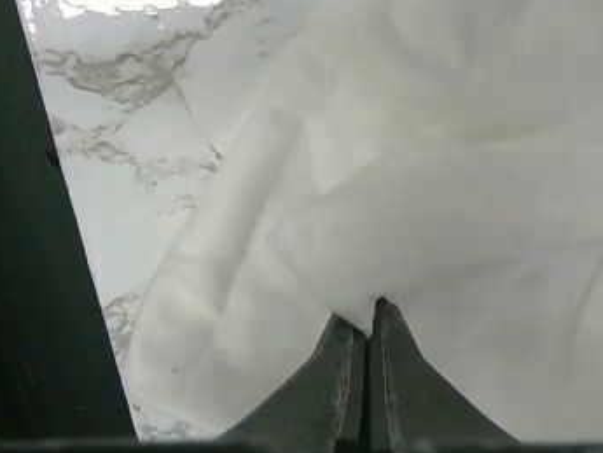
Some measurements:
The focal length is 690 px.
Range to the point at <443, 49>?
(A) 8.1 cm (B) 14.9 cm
B
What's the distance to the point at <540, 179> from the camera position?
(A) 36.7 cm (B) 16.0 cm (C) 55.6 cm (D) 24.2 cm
B
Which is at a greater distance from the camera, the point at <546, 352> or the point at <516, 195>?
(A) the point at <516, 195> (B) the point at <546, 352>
B
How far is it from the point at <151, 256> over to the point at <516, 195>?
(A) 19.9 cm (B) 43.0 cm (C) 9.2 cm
C
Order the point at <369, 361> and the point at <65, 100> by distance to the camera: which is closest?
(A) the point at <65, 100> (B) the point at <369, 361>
B
